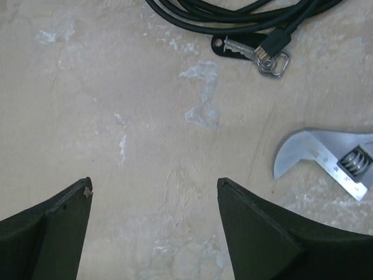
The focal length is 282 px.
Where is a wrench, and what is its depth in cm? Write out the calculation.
Position in the image: (325, 156)
Opposite edges: (349, 133), (355, 198)
Apparent span = sqrt((355 - 349)^2 + (198 - 133)^2) = 65 px
True span: about 4.9 cm
Distance = focal length * true span / apparent span = 282 * 4.9 / 65 = 21.3 cm
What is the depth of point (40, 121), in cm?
29.1
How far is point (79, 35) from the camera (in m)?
0.270
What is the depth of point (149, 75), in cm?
25.5
